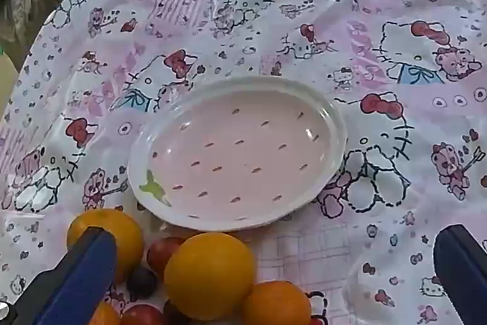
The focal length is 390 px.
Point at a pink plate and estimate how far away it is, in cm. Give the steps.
Position in the image: (241, 151)
Endpoints: (128, 172), (345, 135)
Span in the image = √((345 - 128)² + (172 - 135)²) = 220 px
Real span ≈ 19.6 cm
Distance = focal length · real span / span in the image = 390 · 19.6 / 220 = 34.7 cm
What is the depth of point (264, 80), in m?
0.411
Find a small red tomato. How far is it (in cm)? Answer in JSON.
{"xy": [141, 320], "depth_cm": 22.5}
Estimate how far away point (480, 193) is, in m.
0.282
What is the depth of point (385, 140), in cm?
32.4
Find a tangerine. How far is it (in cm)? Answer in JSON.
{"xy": [210, 272], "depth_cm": 21.8}
